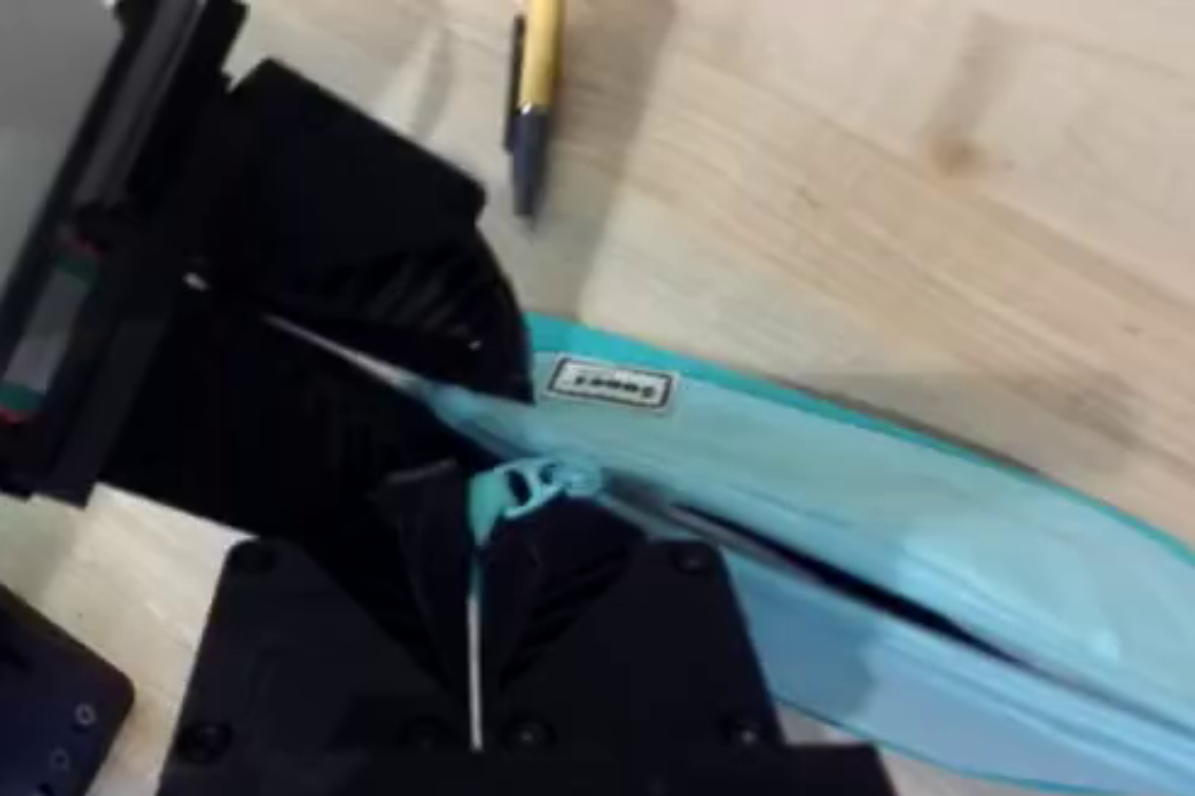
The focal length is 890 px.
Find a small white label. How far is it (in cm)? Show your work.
Location: (597, 380)
Opposite edges: (552, 375), (672, 394)
Span in the image = sqrt((672 - 552)^2 + (394 - 375)^2) = 121 px
True span: about 3.2 cm
Distance from the camera = focal length * true span / span in the image = 890 * 3.2 / 121 = 23.5 cm
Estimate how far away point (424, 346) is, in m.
0.20
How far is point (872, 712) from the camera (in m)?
0.23
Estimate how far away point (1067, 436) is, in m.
0.26
